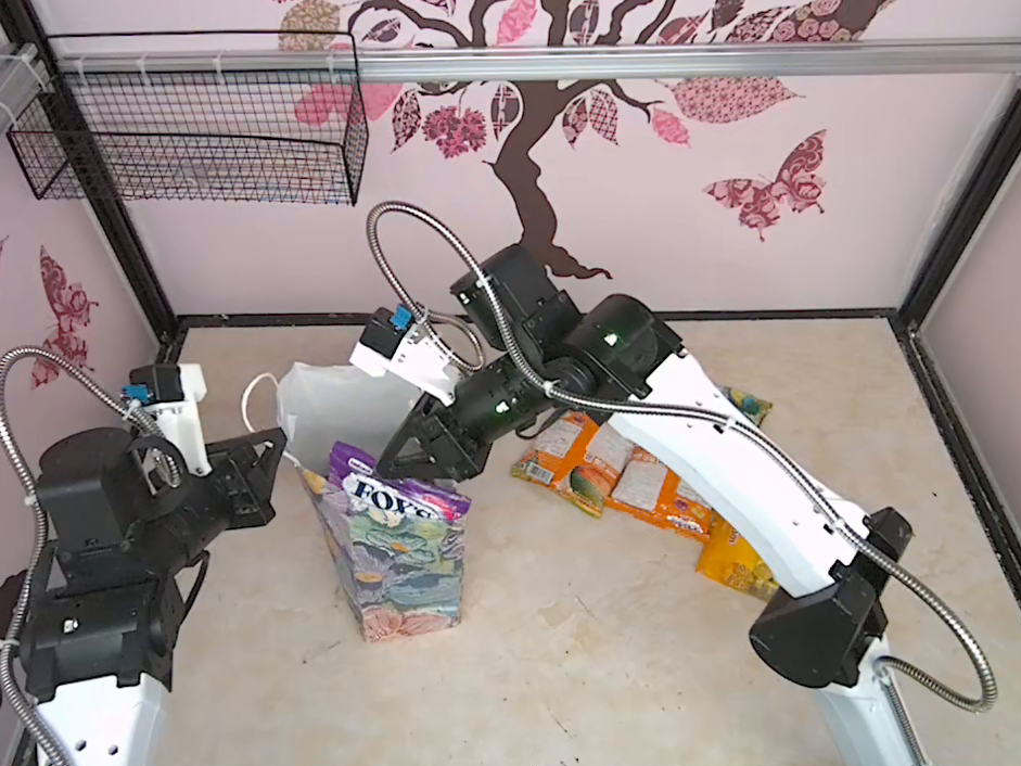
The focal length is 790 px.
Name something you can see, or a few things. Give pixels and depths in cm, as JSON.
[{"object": "black wire basket", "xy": [300, 138], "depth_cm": 81.6}]
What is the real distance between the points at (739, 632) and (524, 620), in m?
0.251
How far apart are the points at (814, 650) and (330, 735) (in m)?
0.542
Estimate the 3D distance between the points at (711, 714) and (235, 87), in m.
0.901
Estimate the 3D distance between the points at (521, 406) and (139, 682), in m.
0.324
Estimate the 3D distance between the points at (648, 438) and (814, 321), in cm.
81.3
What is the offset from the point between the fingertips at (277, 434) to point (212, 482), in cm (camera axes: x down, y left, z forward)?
3.2, 2.1, -10.1
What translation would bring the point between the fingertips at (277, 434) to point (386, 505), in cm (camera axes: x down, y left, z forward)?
6.3, -10.0, -0.5
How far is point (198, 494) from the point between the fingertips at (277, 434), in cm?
12.5
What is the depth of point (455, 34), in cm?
93.8
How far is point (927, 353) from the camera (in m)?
1.255
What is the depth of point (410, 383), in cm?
62.7
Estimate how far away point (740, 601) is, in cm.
93.4
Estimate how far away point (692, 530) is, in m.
0.976
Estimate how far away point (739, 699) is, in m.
0.872
